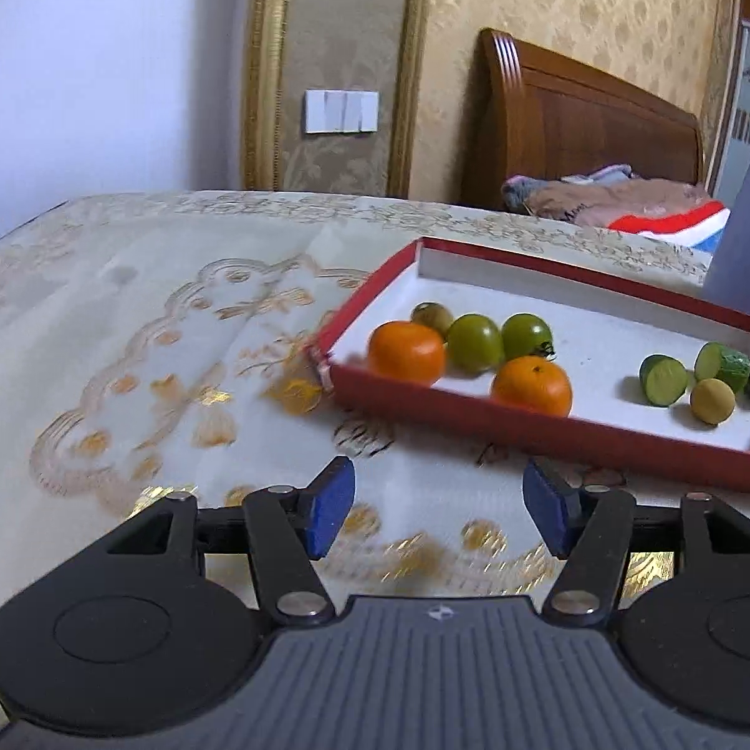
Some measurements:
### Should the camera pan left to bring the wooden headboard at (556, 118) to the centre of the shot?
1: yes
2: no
2

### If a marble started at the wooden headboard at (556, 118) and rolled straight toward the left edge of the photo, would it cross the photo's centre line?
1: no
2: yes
2

